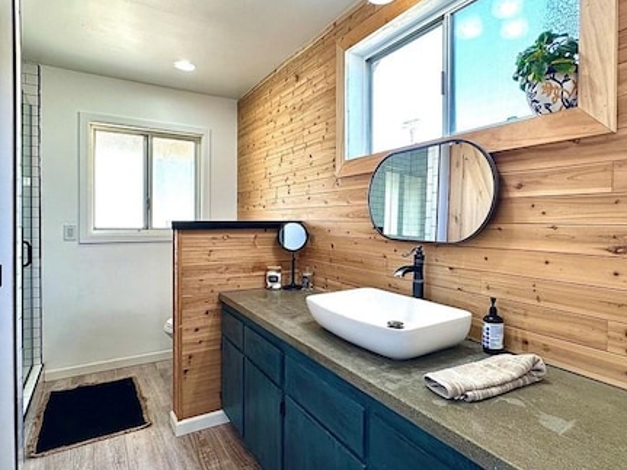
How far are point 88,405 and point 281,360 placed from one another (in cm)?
195

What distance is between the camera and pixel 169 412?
267 cm

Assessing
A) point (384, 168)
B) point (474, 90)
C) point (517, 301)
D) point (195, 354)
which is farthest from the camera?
point (195, 354)

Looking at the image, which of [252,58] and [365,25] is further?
[252,58]

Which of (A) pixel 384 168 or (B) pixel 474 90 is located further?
(A) pixel 384 168

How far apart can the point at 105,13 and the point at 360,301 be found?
225 cm

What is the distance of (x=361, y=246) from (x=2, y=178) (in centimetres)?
180

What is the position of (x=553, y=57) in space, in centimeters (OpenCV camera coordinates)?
(77, -56, 118)

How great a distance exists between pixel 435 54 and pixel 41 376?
3.59m

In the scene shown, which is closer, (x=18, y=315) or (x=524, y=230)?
(x=524, y=230)

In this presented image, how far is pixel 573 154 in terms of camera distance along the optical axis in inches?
45.2

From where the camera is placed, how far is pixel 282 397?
5.38 feet

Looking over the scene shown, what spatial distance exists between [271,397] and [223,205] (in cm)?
252

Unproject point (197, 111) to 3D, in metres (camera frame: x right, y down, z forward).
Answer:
(-1.10, -1.18, 3.77)

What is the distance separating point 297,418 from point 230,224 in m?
1.24

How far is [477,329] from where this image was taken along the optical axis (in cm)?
145

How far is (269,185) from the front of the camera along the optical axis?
3291 mm

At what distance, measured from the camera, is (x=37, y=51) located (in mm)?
2926

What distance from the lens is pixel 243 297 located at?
222 cm

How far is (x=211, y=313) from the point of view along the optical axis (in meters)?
2.38

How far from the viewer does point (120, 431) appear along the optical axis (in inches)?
97.3

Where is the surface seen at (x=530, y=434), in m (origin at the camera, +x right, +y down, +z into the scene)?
(0.46, 0.42, 0.81)

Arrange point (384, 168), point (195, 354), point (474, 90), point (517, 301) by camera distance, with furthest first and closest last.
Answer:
point (195, 354), point (384, 168), point (474, 90), point (517, 301)
